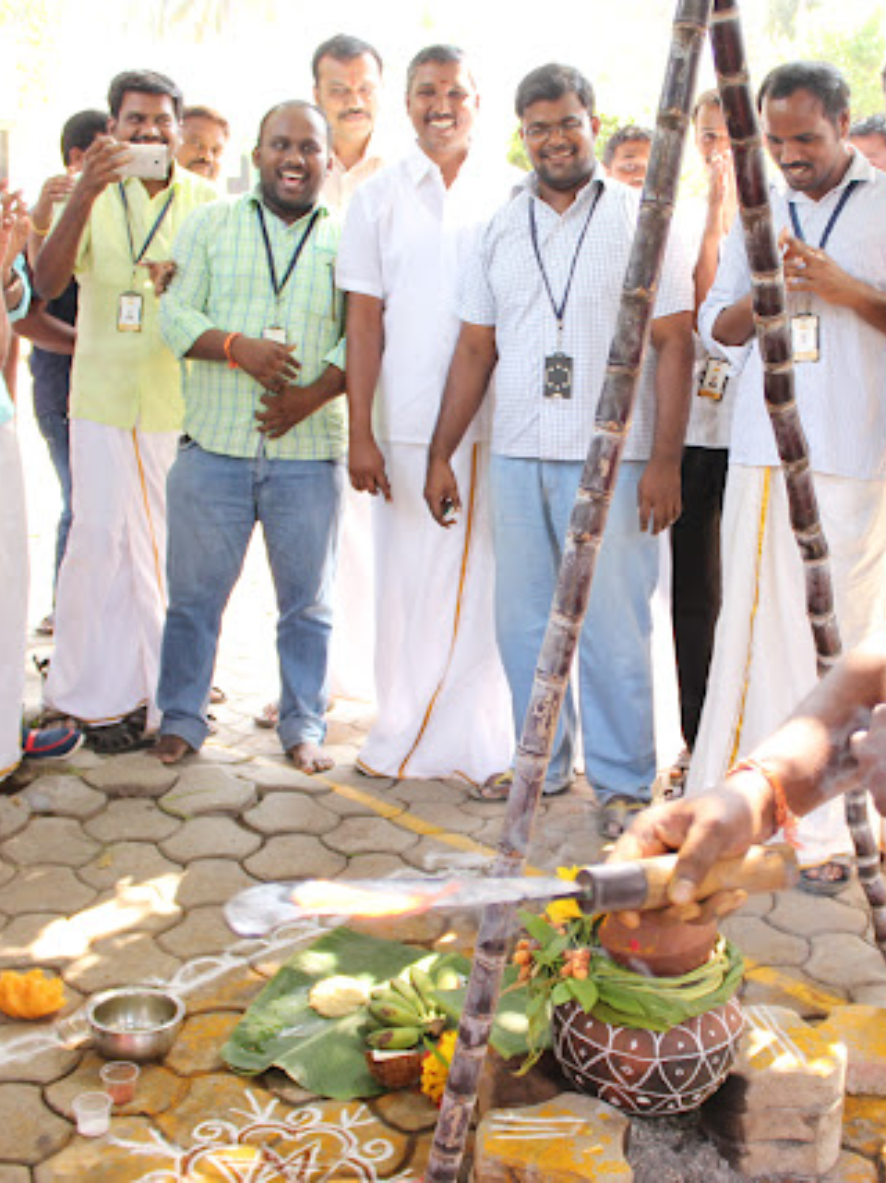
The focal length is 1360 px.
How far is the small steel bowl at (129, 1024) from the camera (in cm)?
356.8
